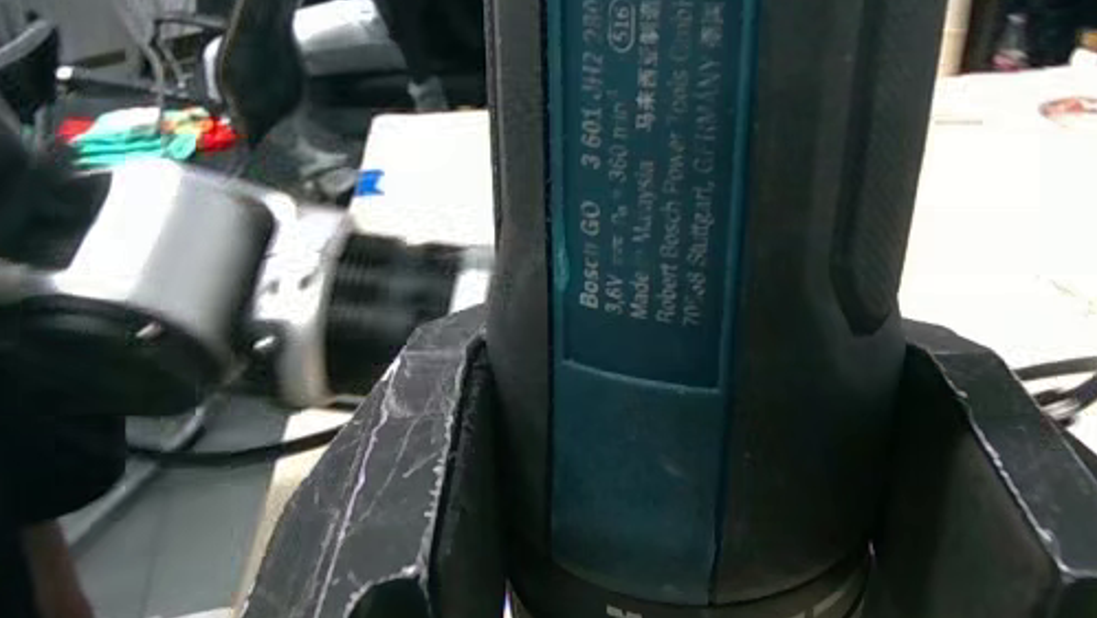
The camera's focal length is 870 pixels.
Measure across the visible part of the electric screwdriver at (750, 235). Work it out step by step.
Real size ≈ 3.1 cm
Opposite edges: (500, 235), (906, 235)
Apparent size = 906 − 500 = 406 px
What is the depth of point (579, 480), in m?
0.07
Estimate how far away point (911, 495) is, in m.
0.08
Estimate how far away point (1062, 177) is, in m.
0.58
